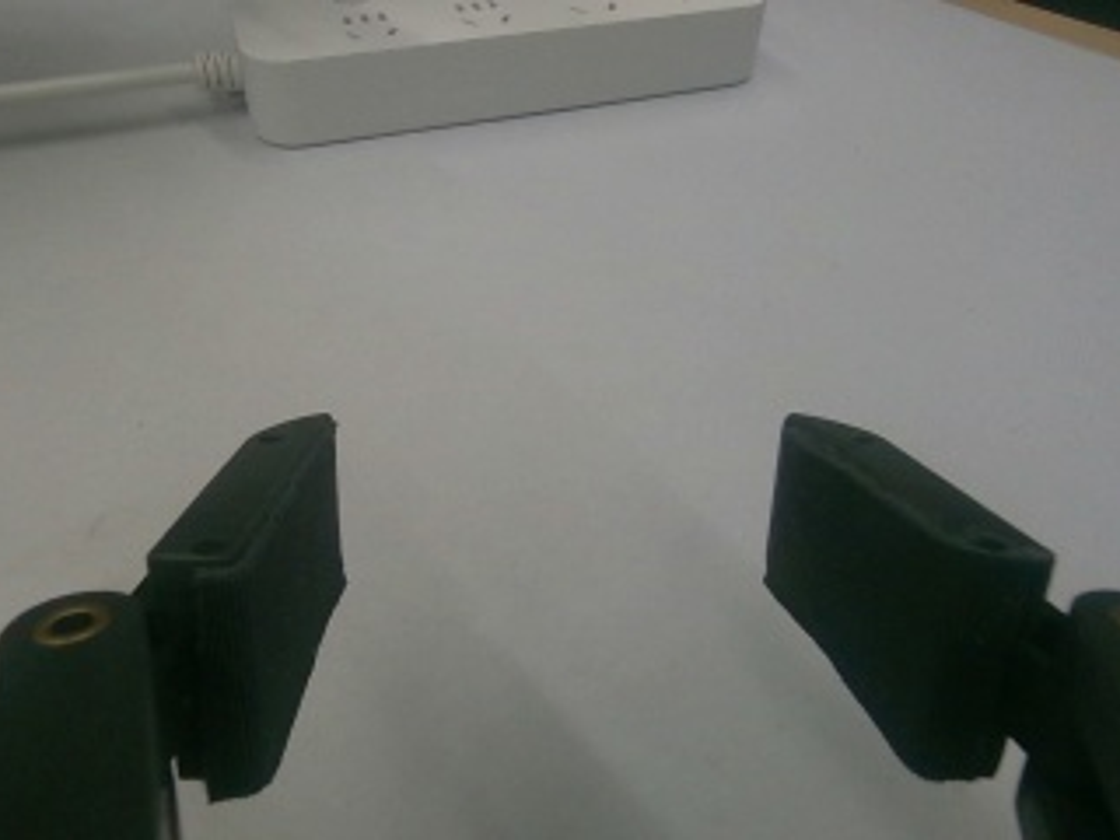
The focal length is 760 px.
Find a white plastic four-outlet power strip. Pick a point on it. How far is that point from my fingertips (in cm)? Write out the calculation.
Where the fingertips would meet: at (531, 463), depth ≈ 11.2 cm
White plastic four-outlet power strip: at (362, 68), depth ≈ 25.5 cm
Forward = object depth - fingertip depth = 25.5 - 11.2 = 14.3 cm
Right of the fingertips ≈ -4.5 cm
Down from the fingertips ≈ -12.4 cm
Straight-line distance = √(forward² + right² + down²) = √(14.3² + (-4.5)² + (-12.4)²) = 19.5 cm
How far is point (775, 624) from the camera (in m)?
0.146
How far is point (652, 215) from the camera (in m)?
0.242
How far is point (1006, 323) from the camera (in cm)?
20.8
